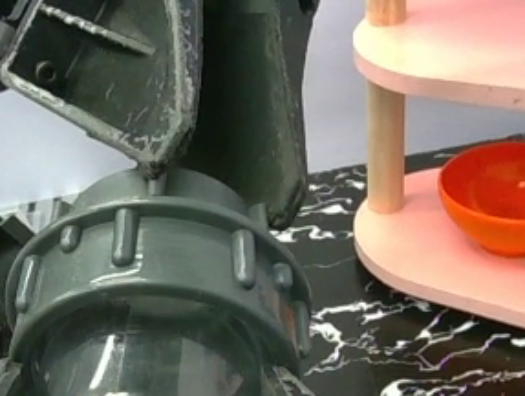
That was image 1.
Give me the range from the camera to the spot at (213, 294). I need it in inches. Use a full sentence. The spot at (213, 294) appears at a camera distance of 5.3 inches.
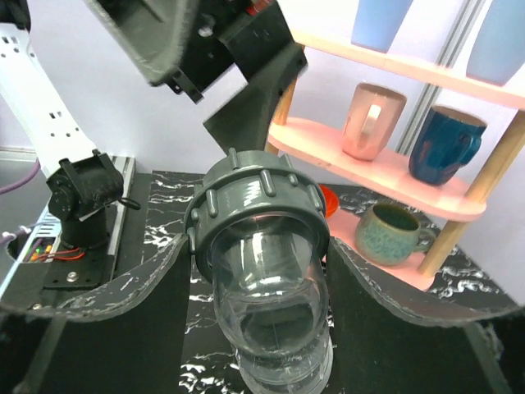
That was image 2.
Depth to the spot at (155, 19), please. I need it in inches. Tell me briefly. The spot at (155, 19) is at a depth of 6.0 inches.
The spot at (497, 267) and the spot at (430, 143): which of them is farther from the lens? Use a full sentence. Of the spot at (497, 267) and the spot at (430, 143), the one farther from the camera is the spot at (497, 267).
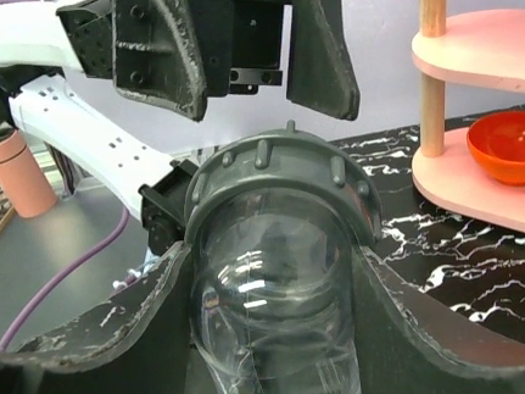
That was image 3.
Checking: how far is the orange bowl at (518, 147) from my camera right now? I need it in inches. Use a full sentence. The z-distance from the camera to the orange bowl at (518, 147) is 22.0 inches.
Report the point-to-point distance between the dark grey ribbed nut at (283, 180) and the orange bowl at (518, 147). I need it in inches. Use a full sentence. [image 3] Measured point to point, the dark grey ribbed nut at (283, 180) and the orange bowl at (518, 147) are 20.6 inches apart.
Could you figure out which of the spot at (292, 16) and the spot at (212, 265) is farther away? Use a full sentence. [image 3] Of the spot at (292, 16) and the spot at (212, 265), the more distant from the viewpoint is the spot at (292, 16).
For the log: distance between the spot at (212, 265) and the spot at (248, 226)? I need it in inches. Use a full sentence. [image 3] The 3D distance between the spot at (212, 265) and the spot at (248, 226) comes to 0.6 inches.
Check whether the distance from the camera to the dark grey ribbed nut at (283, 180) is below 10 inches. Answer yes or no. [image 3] Yes.
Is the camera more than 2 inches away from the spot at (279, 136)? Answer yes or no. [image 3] Yes.
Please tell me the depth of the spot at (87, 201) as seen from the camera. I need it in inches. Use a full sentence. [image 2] Relative to the camera, the spot at (87, 201) sits at a depth of 16.3 inches.
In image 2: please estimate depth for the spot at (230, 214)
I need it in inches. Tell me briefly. The camera depth at the spot at (230, 214) is 4.8 inches.
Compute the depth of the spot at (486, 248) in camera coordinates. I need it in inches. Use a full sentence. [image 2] Relative to the camera, the spot at (486, 248) sits at a depth of 27.2 inches.
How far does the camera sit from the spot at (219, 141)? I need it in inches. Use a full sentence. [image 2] Measured from the camera, the spot at (219, 141) is 9.4 inches away.
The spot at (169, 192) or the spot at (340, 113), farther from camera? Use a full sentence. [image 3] Checking the spot at (169, 192) against the spot at (340, 113), the farther from the camera turns out to be the spot at (169, 192).
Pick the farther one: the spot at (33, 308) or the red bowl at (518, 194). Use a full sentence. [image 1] In terms of distance to the camera, between the spot at (33, 308) and the red bowl at (518, 194) the larger belongs to the red bowl at (518, 194).
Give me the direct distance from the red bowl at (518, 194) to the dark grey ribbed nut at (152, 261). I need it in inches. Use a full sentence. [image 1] The vector from the red bowl at (518, 194) to the dark grey ribbed nut at (152, 261) has a length of 20.0 inches.
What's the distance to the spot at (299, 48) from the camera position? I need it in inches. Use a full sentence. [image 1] The camera sees the spot at (299, 48) at a depth of 8.2 inches.
